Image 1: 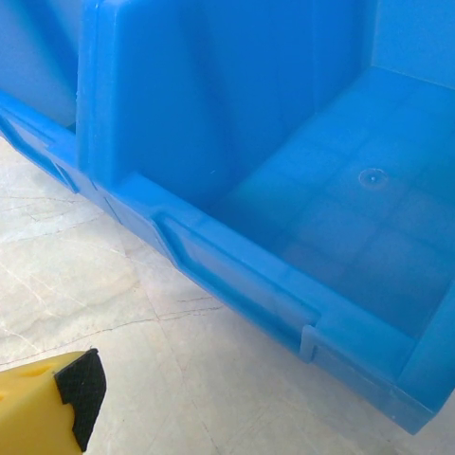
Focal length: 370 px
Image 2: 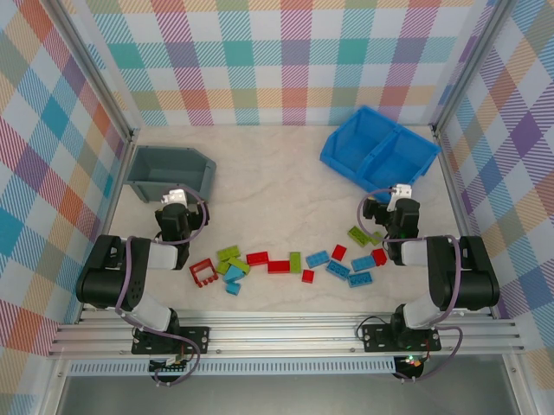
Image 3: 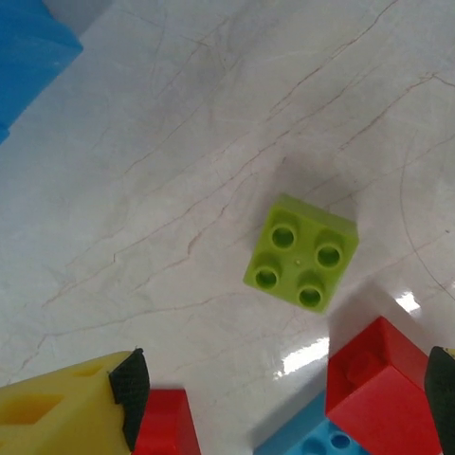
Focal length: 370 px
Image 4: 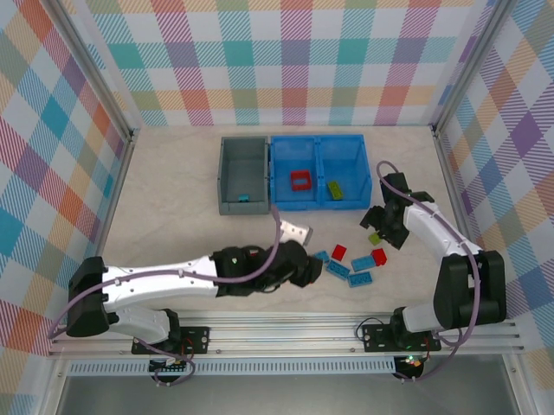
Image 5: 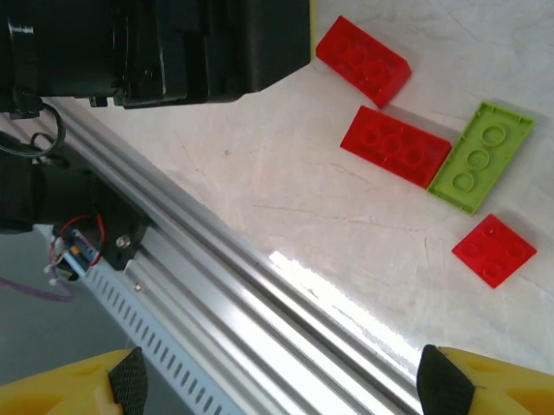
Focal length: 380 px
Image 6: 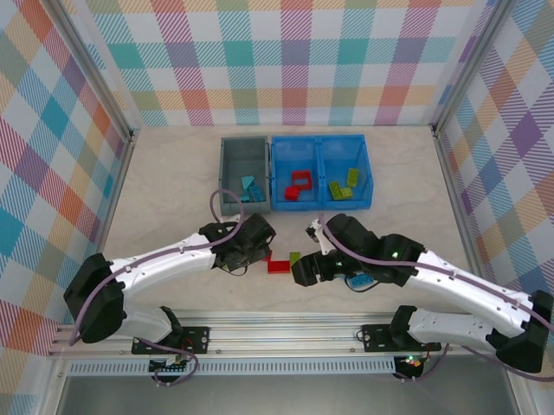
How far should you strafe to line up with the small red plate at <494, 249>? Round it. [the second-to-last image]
About 5 inches right.
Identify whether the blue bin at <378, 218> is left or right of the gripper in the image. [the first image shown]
My answer: right.
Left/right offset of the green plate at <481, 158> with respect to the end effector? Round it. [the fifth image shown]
Roughly 5 inches right.
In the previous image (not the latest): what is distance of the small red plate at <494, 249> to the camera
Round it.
About 9 inches.
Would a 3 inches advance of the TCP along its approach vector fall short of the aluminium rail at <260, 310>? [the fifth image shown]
Yes
